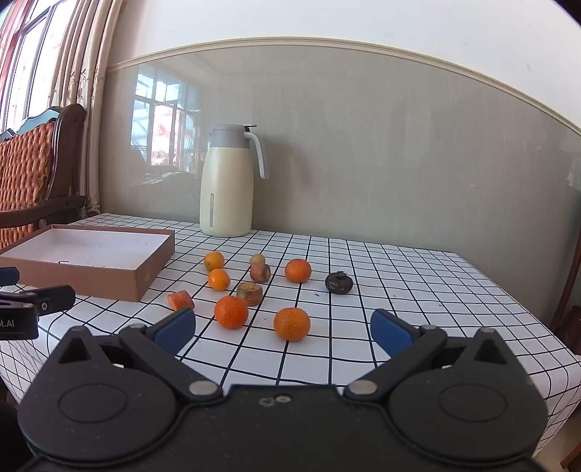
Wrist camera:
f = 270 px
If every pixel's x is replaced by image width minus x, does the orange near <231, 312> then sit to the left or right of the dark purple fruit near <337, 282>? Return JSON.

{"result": "right"}

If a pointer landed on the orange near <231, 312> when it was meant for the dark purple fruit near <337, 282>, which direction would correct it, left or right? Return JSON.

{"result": "right"}

